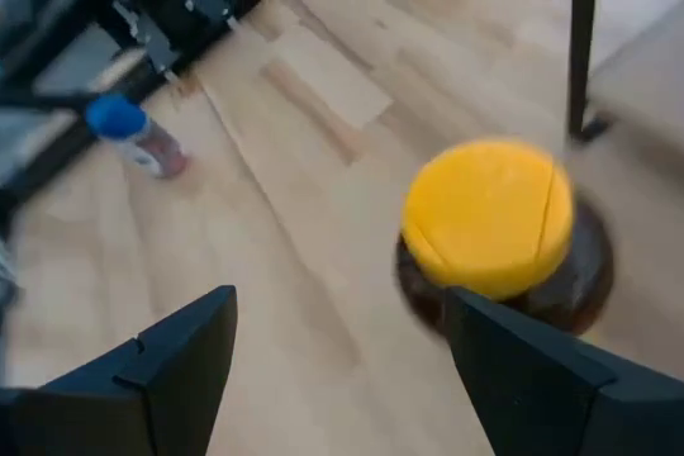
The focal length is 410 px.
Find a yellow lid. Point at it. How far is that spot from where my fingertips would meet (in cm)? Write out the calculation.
Where the fingertips would meet: pixel (345, 300), depth ≈ 10.9 cm
Yellow lid: pixel (488, 217), depth ≈ 11.6 cm
Forward = object depth − fingertip depth = 11.6 − 10.9 = 0.7 cm
Right of the fingertips ≈ 4.1 cm
Down from the fingertips ≈ -2.2 cm
Total distance = √(forward² + right² + down²) = √(0.7² + 4.1² + (-2.2)²) = 4.7 cm
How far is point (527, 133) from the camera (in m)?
0.272
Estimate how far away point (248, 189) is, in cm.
37.7
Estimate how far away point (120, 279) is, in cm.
40.4
